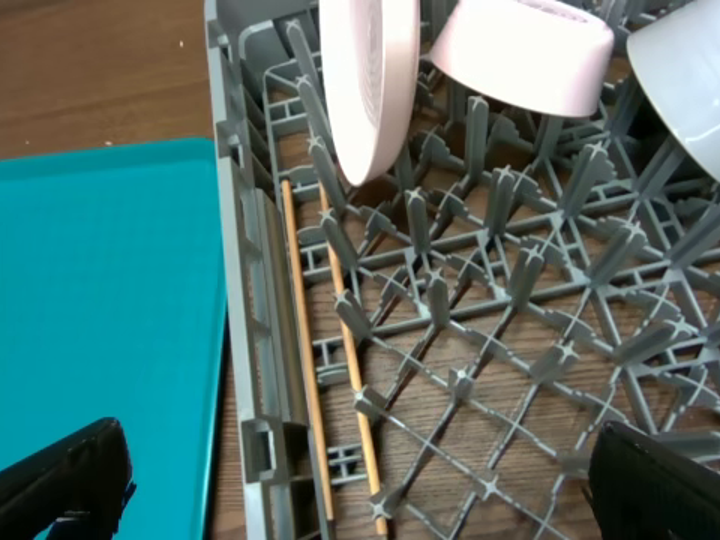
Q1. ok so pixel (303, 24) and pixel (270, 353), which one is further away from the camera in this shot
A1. Pixel (303, 24).

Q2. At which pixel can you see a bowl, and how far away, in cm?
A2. (527, 53), 27.6 cm

